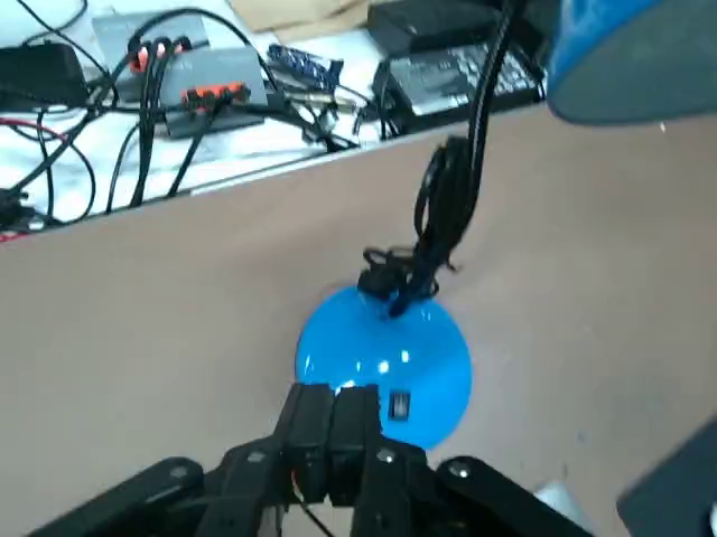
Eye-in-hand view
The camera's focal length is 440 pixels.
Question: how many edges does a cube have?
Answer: 12 edges

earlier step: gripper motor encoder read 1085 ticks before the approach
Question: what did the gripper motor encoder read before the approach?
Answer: 1085 ticks

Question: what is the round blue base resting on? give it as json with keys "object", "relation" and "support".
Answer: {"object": "round blue base", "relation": "on", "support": "tan tabletop"}

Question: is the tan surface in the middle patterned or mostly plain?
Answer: it's mostly plain, with no bold pattern on it.

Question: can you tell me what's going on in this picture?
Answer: a black gripper is pointed at a blue desk lamp's round base on a tan surface, with a bunch of cables and electronics off to the back.

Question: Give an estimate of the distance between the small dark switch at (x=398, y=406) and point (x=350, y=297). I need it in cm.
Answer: 9.5 cm

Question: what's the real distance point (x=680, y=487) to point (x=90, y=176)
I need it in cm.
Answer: 54.7 cm

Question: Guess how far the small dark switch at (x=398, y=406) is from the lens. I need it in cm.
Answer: 29.5 cm

